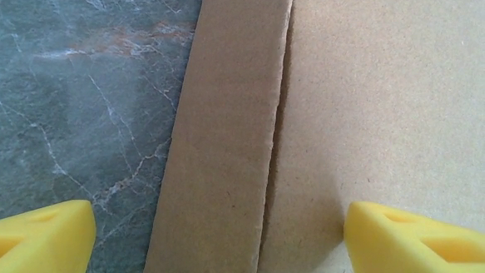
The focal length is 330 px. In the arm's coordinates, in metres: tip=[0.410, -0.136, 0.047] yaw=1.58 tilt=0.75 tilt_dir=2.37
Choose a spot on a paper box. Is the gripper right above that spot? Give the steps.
Paper box: at (368, 62)
Spot straight below the gripper: (218, 216)
Offset right in the image ~ 0.045 m
Offset up in the image ~ 0.046 m
Image right, in the arm's axes = (cos(yaw), sin(yaw)) = (cos(1.58), sin(1.58)) = (-0.009, 1.000)
Image up, in the arm's axes = (-sin(yaw), cos(yaw)) = (-1.000, -0.009)
Move = offset right * image right + offset up * image up = 0.045 * (-0.009, 1.000) + 0.046 * (-1.000, -0.009) = (-0.046, 0.045) m
Goal = tip + move = (0.410, -0.136) + (-0.046, 0.045) = (0.364, -0.091) m
Length of the move = sqrt((-0.046)**2 + 0.045**2) = 0.064 m
Lined up (within 0.02 m)? 0.064 >= 0.02, so no
